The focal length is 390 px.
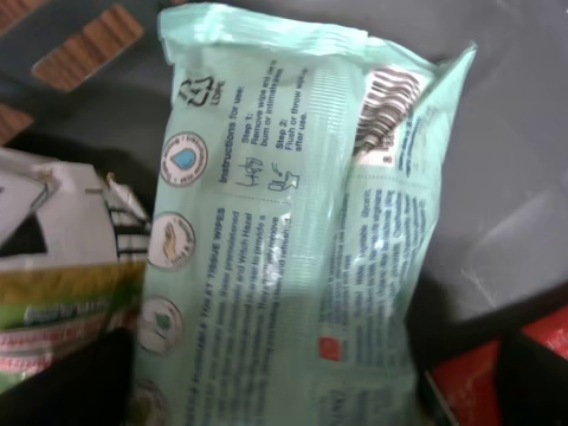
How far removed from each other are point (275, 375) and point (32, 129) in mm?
92

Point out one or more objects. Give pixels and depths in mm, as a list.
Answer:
- mint-green wipes pack [285,213]: 79 mm

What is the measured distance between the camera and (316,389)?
3.02 inches

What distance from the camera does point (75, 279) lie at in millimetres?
82

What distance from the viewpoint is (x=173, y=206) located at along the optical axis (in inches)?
3.18

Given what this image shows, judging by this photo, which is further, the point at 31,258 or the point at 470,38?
the point at 470,38

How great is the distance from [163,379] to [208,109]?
0.056 metres

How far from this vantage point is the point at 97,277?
86 millimetres

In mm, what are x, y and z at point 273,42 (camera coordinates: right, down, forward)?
(-2, -41, 93)

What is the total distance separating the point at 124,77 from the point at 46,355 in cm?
7.5

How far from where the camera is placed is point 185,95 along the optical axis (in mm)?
85

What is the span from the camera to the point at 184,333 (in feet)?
0.258

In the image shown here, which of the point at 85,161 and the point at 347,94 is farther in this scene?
the point at 85,161

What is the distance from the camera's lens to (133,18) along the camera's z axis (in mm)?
98

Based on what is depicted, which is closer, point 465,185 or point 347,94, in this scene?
point 347,94

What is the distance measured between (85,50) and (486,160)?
114 mm

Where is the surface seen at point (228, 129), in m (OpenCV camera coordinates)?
(-0.011, -0.018, 0.082)

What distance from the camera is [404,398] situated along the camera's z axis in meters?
0.079
